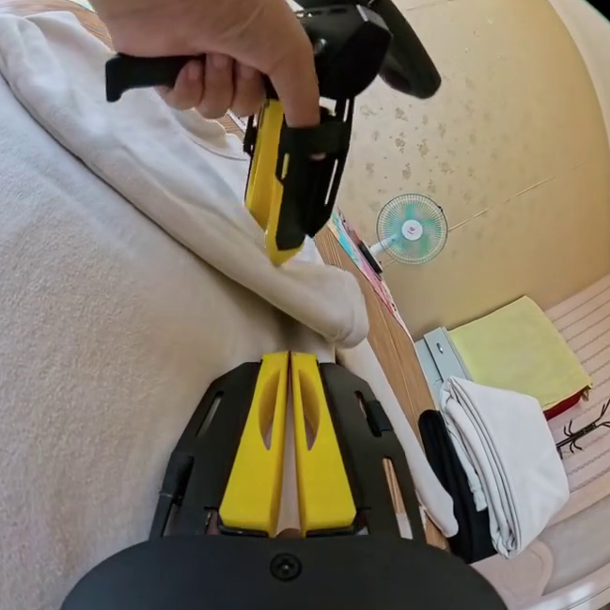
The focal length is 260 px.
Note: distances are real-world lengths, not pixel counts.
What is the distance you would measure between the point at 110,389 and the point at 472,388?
23.94 inches

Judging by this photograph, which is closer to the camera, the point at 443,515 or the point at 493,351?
the point at 443,515

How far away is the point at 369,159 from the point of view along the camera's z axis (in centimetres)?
137.6

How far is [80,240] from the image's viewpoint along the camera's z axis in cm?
8.6

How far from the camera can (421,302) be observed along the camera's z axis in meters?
1.937

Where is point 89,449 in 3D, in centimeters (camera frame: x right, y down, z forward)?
(-6.5, 4.0, 5.4)

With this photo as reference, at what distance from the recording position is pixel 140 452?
69 millimetres

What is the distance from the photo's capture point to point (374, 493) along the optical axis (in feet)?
0.186

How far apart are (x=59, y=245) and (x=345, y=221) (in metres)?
1.499

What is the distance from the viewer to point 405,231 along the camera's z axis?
1322 millimetres

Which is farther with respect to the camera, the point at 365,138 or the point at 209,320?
the point at 365,138

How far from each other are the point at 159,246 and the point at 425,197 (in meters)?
1.399

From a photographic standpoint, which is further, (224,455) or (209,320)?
(209,320)

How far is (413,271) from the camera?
1783 mm

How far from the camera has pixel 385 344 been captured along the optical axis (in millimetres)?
617

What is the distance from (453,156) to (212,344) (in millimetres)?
1776

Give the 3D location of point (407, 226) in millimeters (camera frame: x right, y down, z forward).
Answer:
(522, -418, 1309)
